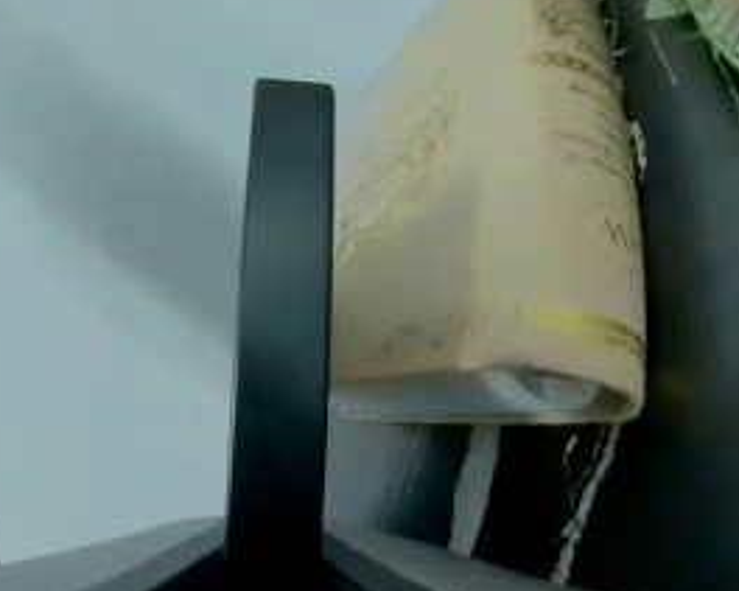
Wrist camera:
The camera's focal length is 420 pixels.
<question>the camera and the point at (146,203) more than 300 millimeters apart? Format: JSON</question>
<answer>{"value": true}</answer>
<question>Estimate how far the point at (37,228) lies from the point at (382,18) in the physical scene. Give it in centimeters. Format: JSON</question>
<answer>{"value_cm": 53.4}</answer>
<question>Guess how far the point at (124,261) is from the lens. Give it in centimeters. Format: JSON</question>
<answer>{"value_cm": 53.1}</answer>
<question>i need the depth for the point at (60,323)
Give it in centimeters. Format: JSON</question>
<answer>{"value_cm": 65.2}</answer>
